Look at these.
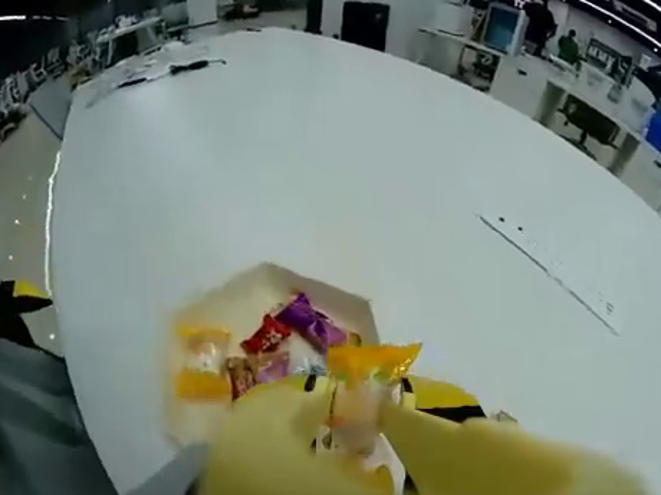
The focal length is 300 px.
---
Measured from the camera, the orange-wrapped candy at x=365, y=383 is 114 mm away.
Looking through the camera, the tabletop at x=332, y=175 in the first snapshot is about 455 mm away.
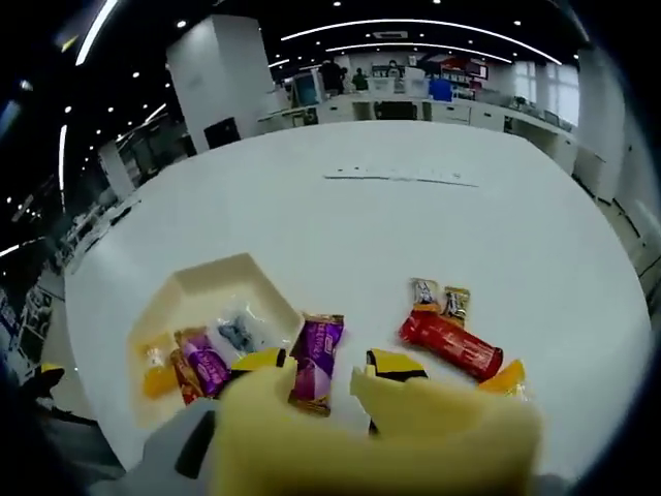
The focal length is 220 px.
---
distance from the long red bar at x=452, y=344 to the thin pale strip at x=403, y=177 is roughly 311 mm
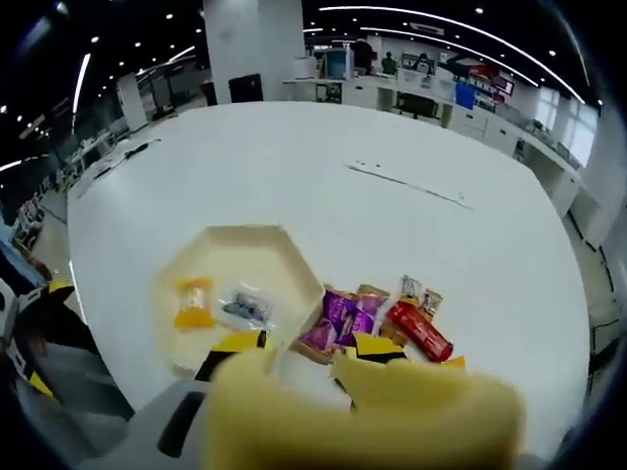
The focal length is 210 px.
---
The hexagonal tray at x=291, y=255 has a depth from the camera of 262 mm.
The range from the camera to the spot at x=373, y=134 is 602 mm.
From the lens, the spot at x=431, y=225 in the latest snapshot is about 322 mm away.
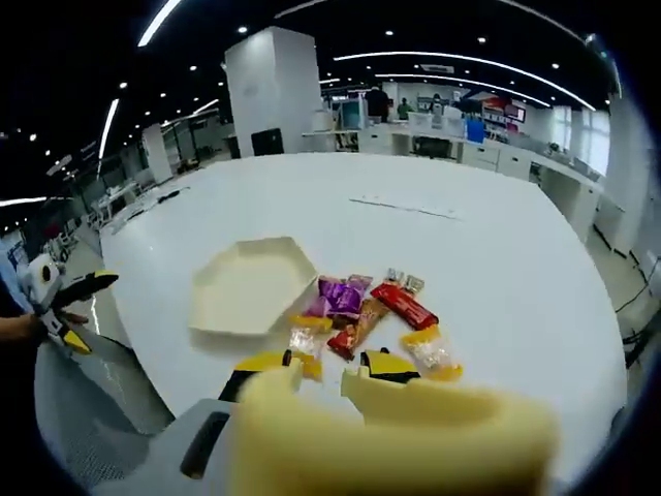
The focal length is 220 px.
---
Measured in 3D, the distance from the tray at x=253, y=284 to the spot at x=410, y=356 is 253 mm.
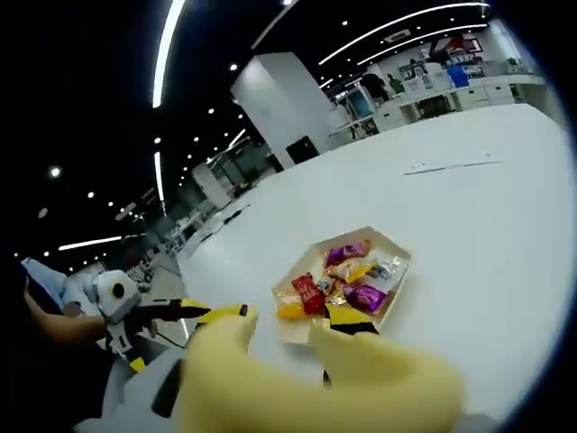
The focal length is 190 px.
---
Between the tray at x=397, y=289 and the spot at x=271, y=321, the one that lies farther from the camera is the spot at x=271, y=321.
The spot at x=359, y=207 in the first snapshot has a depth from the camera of 412 mm.
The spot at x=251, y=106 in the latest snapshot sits 2931 mm from the camera.
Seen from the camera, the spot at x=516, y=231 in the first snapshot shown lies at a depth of 397 mm.
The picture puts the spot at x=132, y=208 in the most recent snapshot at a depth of 4497 mm.
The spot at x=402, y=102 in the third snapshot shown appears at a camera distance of 2444 mm.
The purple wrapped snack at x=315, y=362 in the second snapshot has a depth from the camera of 142 mm.
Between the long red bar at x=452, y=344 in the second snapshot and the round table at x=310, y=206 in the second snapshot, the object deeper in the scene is the round table.
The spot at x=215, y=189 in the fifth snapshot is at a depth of 6388 mm.
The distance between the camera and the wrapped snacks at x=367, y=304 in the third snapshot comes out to 216 mm.
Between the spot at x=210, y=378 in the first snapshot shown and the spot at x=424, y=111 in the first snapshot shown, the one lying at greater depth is the spot at x=424, y=111 in the first snapshot shown.
